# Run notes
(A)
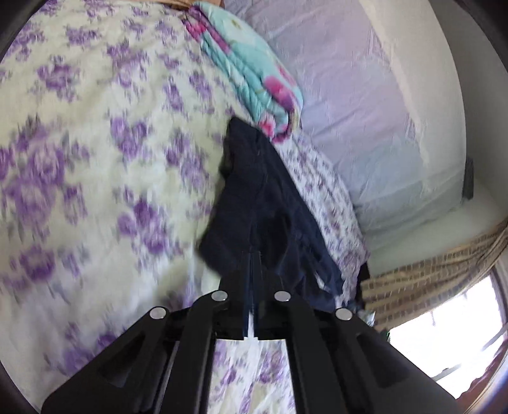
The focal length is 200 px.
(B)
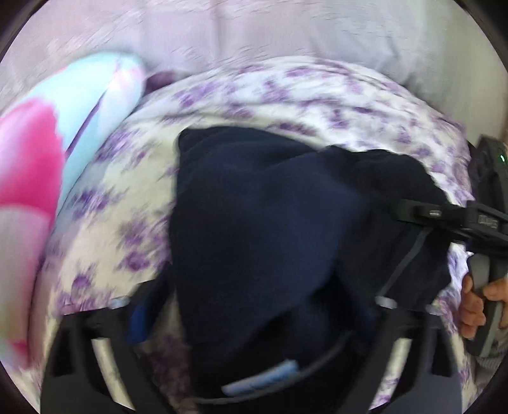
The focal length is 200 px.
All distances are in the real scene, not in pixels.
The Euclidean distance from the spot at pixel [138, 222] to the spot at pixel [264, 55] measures 13.0 in.
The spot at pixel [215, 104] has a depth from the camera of 9.5 in.
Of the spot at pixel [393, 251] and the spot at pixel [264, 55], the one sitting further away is the spot at pixel [264, 55].
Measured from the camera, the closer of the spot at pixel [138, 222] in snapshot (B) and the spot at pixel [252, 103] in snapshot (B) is the spot at pixel [138, 222] in snapshot (B).
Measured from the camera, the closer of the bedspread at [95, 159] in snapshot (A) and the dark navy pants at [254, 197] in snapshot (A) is the bedspread.
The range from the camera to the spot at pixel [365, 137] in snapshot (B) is 10.6 in.
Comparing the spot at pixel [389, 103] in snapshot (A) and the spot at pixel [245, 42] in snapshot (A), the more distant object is the spot at pixel [389, 103] in snapshot (A).
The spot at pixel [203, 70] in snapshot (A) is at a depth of 11.4 in.
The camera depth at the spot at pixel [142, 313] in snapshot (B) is 2.7 in.
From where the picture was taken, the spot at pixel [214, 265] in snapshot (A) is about 6.7 in away.
